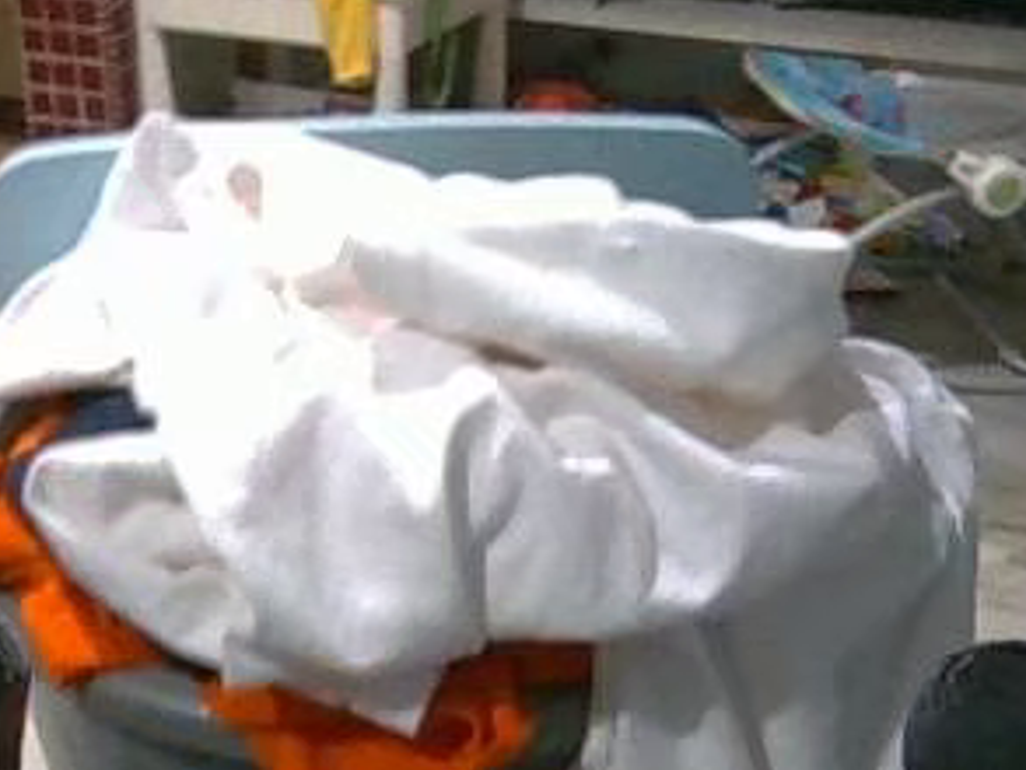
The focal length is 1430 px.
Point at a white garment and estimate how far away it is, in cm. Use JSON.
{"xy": [467, 414], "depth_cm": 32.6}
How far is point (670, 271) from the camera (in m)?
0.358
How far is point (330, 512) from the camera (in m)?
0.331
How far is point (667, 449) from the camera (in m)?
0.340
